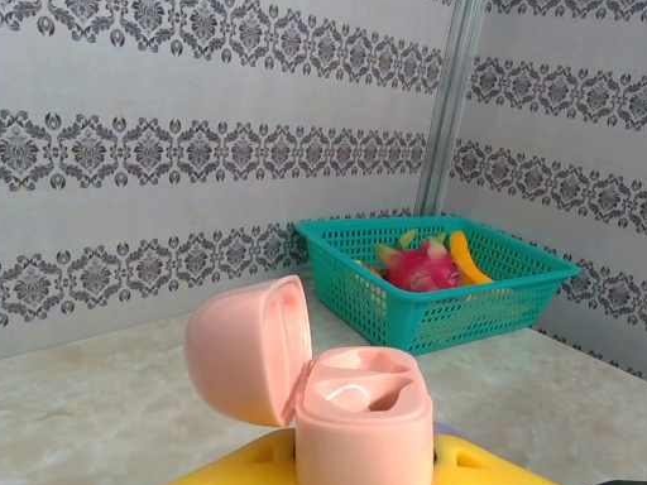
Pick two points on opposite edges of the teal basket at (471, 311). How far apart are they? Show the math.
True size ≈ 34.8 cm
Edge pixels: (314, 288), (563, 281)
Size in the image = √((563 − 314)² + (288 − 281)²) = 249 px
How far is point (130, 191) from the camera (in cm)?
52.5
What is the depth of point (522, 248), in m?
0.788
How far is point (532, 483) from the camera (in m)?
0.072
